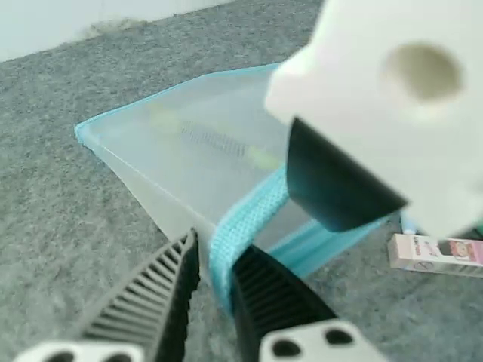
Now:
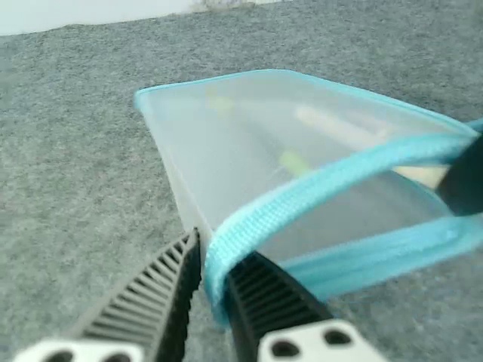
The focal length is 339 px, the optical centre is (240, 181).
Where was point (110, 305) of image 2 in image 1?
on the gripper
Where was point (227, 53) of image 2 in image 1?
[123, 75]
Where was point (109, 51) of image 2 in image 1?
[0, 92]
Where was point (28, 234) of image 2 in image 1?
out of view
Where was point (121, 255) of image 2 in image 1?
[28, 302]
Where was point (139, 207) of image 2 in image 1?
[43, 248]
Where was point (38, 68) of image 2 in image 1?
out of view
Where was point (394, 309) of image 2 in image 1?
hidden
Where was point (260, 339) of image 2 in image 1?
on the gripper
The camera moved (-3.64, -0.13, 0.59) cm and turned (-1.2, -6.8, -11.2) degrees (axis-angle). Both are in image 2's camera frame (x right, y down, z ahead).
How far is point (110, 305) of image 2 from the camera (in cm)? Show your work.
Match in image 1: it moves with the camera, so can't triangulate
Estimated depth ≈ 8.6 cm
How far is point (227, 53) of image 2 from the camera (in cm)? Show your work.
Match in image 1: (123, 75)
Lens distortion: small
Corrected for the turn = (123, 75) rotated by (1.2, 6.8, 11.2) degrees = (188, 54)
Disparity in x = 188 − 227 = -39 px
Pixels from centre = 188 − 240 = -52 px
Depth = (focal length × move right − pixels from centre × move ahead) ÷ disparity = (339 × (-3.64) − (-52) × 0.59) ÷ (-39) = (-1233.96 − (-30.68)) ÷ (-39) = -1203.28 ÷ (-39) = 30.9 cm
